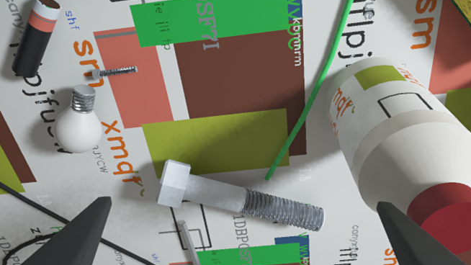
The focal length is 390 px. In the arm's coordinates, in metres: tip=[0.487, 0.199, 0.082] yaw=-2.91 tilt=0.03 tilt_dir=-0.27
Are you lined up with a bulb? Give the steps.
Bulb: at (78, 122)
Spot straight below the gripper: (243, 80)
Gap right in the picture ~ -0.105 m
Gap up in the picture ~ -0.023 m
Picture right, in the arm's axes = (cos(yaw), sin(yaw)) = (cos(-2.91), sin(-2.91)) = (-0.973, -0.230)
Picture up, in the arm's axes = (-sin(yaw), cos(yaw)) = (0.230, -0.973)
Move = gap right * picture right + gap up * picture up = -0.105 * (-0.973, -0.230) + (-0.023) * (0.230, -0.973) = (0.097, 0.047) m
New position = tip + move = (0.487, 0.199) + (0.097, 0.047) = (0.584, 0.246) m
Distance to move = sqrt(0.097**2 + 0.047**2) = 0.108 m
Lined up (within 0.02 m)? 0.108 >= 0.02, so no
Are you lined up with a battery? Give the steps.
Battery: at (36, 36)
Spot straight below the gripper: (243, 80)
Gap right in the picture ~ -0.124 m
Gap up in the picture ~ 0.027 m
Picture right, in the arm's axes = (cos(yaw), sin(yaw)) = (cos(-2.91), sin(-2.91)) = (-0.973, -0.230)
Picture up, in the arm's axes = (-sin(yaw), cos(yaw)) = (0.230, -0.973)
Move = gap right * picture right + gap up * picture up = -0.124 * (-0.973, -0.230) + 0.027 * (0.230, -0.973) = (0.127, 0.002) m
New position = tip + move = (0.487, 0.199) + (0.127, 0.002) = (0.614, 0.201) m
Distance to move = sqrt(0.127**2 + 0.002**2) = 0.127 m
Lined up (within 0.02 m)? 0.127 >= 0.02, so no
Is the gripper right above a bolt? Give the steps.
Bolt: at (233, 198)
Spot straight below the gripper: (243, 80)
Gap right in the picture ~ -0.003 m
Gap up in the picture ~ -0.083 m
Picture right, in the arm's axes = (cos(yaw), sin(yaw)) = (cos(-2.91), sin(-2.91)) = (-0.973, -0.230)
Picture up, in the arm's axes = (-sin(yaw), cos(yaw)) = (0.230, -0.973)
Move = gap right * picture right + gap up * picture up = -0.003 * (-0.973, -0.230) + (-0.083) * (0.230, -0.973) = (-0.016, 0.081) m
New position = tip + move = (0.487, 0.199) + (-0.016, 0.081) = (0.471, 0.280) m
Distance to move = sqrt((-0.016)**2 + 0.081**2) = 0.083 m
Lined up (within 0.02 m)? 0.083 >= 0.02, so no
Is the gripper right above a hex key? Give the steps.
Hex key: at (195, 257)
Spot straight below the gripper: (243, 80)
Gap right in the picture ~ -0.034 m
Gap up in the picture ~ -0.167 m
Picture right, in the arm's axes = (cos(yaw), sin(yaw)) = (cos(-2.91), sin(-2.91)) = (-0.973, -0.230)
Picture up, in the arm's axes = (-sin(yaw), cos(yaw)) = (0.230, -0.973)
Move = gap right * picture right + gap up * picture up = -0.034 * (-0.973, -0.230) + (-0.167) * (0.230, -0.973) = (-0.005, 0.170) m
New position = tip + move = (0.487, 0.199) + (-0.005, 0.170) = (0.482, 0.369) m
Distance to move = sqrt((-0.005)**2 + 0.170**2) = 0.170 m
Lined up (within 0.02 m)? 0.170 >= 0.02, so no
